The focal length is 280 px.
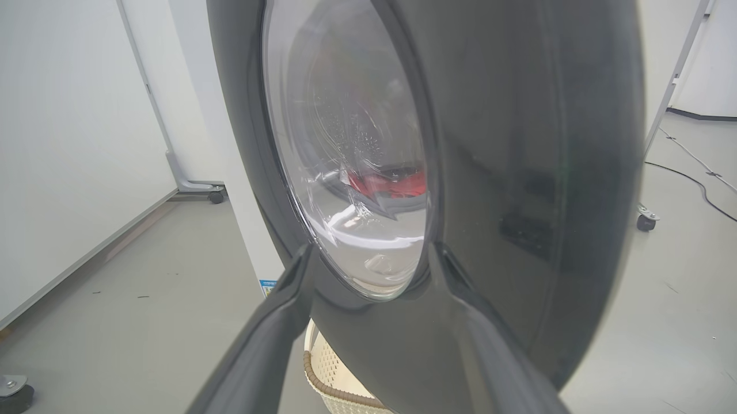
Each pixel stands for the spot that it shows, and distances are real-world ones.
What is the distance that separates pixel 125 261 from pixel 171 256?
0.15 metres

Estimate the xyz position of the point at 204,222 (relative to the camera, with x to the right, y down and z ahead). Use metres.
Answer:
(-0.650, 0.013, 1.101)

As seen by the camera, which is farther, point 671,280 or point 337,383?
point 671,280

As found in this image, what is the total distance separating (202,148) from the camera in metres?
1.21

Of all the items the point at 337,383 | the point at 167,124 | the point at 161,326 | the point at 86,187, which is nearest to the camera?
the point at 337,383

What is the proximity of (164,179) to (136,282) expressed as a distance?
1.885 feet

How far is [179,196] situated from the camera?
1294 mm

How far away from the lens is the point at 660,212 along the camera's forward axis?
3.254 feet

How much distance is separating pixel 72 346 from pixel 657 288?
1.45 meters

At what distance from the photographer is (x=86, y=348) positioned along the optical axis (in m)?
0.61

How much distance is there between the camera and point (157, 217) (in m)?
1.15

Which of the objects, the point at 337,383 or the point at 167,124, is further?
the point at 167,124

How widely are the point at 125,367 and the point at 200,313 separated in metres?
0.18

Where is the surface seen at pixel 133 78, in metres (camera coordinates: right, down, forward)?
(-0.865, -0.521, 0.990)

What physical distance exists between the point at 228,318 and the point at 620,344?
0.88m

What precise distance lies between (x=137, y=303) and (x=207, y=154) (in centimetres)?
70.2

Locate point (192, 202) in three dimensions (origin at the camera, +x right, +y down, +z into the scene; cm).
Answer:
(-79.6, -7.7, 125.7)

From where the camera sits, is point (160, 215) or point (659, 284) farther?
point (160, 215)

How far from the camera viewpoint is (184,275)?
835 millimetres

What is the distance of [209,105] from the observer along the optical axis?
1.405 ft

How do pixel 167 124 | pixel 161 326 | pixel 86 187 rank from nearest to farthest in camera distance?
pixel 161 326, pixel 86 187, pixel 167 124

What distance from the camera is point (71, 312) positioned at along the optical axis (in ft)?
2.34

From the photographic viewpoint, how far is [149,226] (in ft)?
3.54
